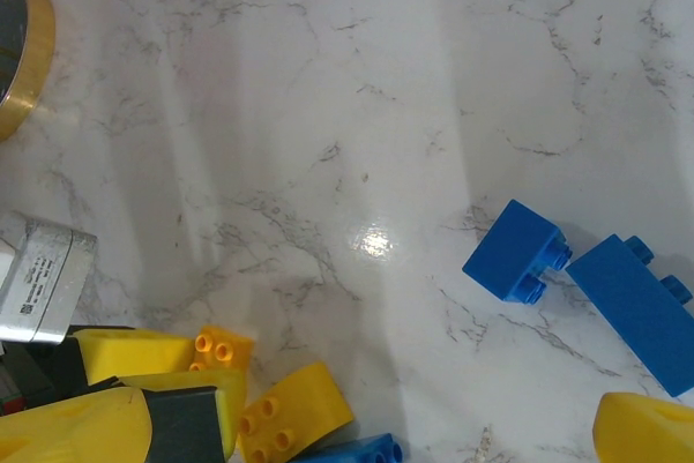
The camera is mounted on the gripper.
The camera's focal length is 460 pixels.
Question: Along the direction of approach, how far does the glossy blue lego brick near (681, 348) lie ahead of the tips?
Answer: 37 millimetres

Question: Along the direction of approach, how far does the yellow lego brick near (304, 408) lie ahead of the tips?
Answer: 86 millimetres

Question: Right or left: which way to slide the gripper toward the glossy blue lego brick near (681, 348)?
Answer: Right

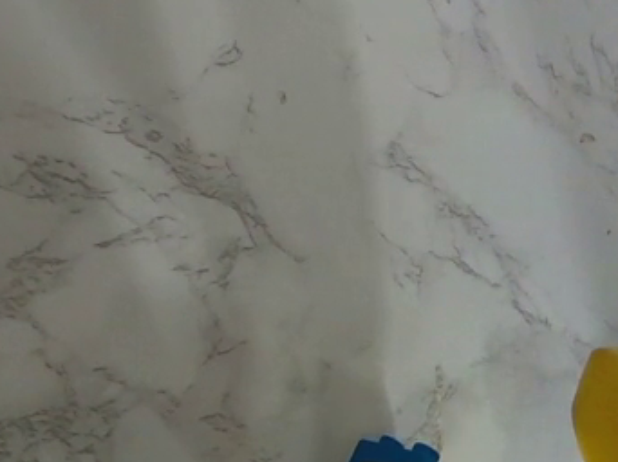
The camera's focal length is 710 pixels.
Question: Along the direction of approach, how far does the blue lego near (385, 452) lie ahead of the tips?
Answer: 94 millimetres

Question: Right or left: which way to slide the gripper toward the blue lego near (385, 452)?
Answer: Right

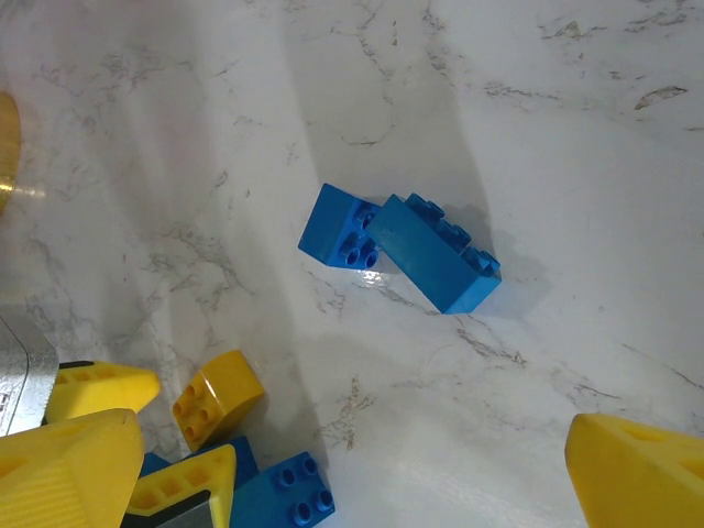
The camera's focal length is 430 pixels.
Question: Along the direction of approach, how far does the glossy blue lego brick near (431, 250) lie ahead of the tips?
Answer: 77 millimetres

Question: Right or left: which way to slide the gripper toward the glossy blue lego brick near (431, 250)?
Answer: Right

